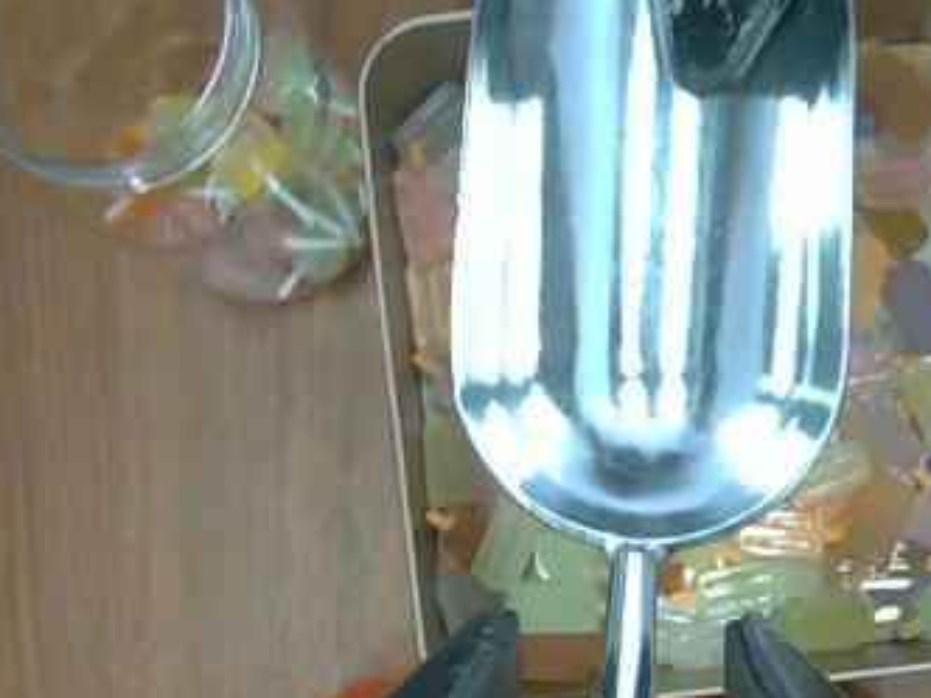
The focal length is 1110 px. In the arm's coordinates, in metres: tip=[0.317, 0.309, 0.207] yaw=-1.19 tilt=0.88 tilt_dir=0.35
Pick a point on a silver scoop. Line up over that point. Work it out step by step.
Silver scoop: at (651, 231)
Going straight down, the gripper lands at: (617, 635)
Offset right in the picture ≈ 0.005 m
Offset up in the picture ≈ 0.056 m
Picture right, in the arm's axes = (cos(yaw), sin(yaw)) = (cos(-1.19), sin(-1.19)) = (0.372, -0.928)
Picture up, in the arm's axes = (-sin(yaw), cos(yaw)) = (0.928, 0.372)
Move = offset right * picture right + offset up * picture up = 0.005 * (0.372, -0.928) + 0.056 * (0.928, 0.372) = (0.054, 0.016) m
Target = tip + move = (0.317, 0.309) + (0.054, 0.016) = (0.371, 0.325) m
Distance to move = sqrt(0.054^2 + 0.016^2) = 0.056 m
Already lined up (within 0.02 m)? 0.056 >= 0.02, so no
